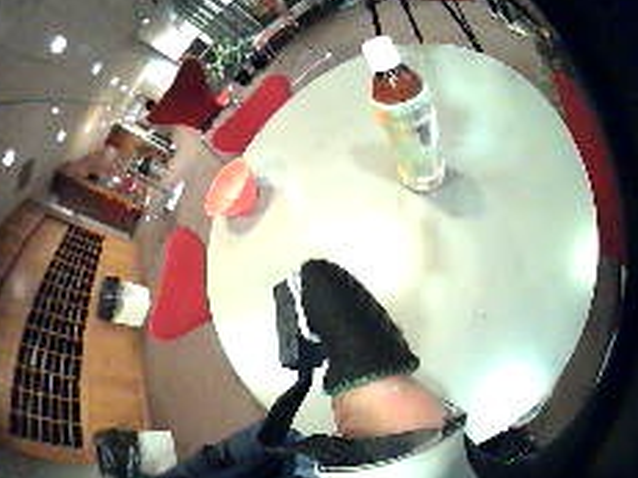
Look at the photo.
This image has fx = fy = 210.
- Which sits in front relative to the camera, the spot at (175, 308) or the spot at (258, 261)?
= spot at (258, 261)
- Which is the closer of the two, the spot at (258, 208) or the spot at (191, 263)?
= spot at (258, 208)
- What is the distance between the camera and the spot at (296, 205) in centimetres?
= 46.3
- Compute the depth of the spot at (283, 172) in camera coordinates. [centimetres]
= 52.9
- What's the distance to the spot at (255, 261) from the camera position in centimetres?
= 46.0
